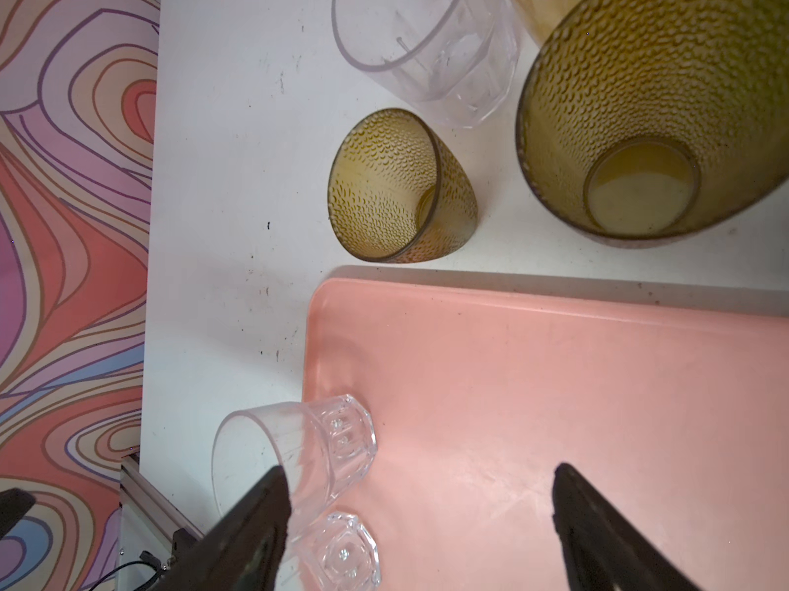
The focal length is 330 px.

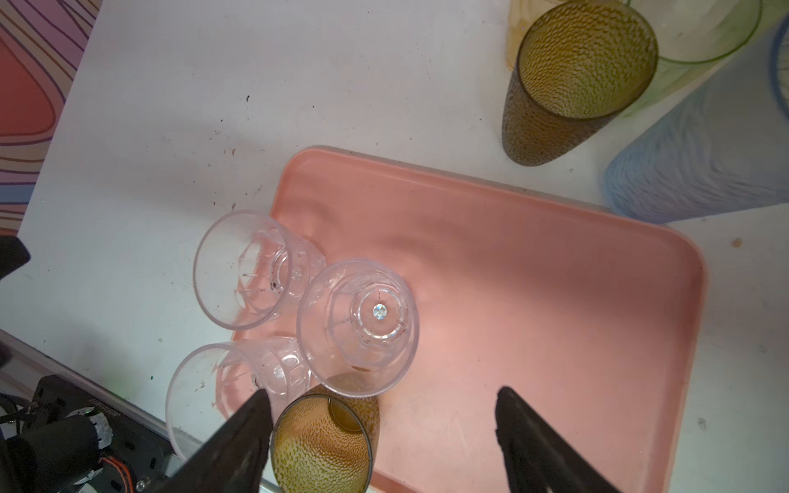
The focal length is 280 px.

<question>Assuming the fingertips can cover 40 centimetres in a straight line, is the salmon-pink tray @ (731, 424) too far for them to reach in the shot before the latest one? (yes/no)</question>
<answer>No</answer>
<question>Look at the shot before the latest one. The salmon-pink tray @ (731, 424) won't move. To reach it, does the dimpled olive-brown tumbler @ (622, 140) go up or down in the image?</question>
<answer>down</answer>
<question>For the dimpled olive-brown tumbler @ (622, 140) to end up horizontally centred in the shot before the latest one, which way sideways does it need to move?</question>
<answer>left</answer>
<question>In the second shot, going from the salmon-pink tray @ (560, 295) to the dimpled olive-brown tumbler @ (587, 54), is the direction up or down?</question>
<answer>up</answer>
